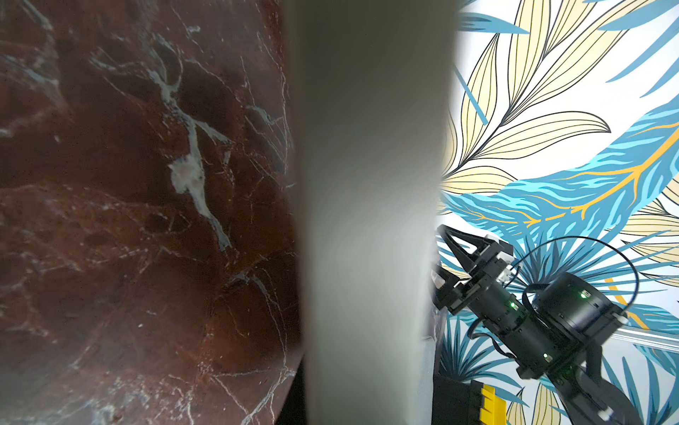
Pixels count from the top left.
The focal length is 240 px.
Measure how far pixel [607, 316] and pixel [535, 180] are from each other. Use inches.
Around 13.8in.
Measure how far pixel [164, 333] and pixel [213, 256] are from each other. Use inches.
Around 2.0in.
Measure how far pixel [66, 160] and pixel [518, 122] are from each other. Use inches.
Around 25.4in.
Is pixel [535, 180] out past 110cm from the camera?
Nope.
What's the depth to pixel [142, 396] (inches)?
I'd say 5.4in.
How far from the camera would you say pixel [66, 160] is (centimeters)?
11.3cm.
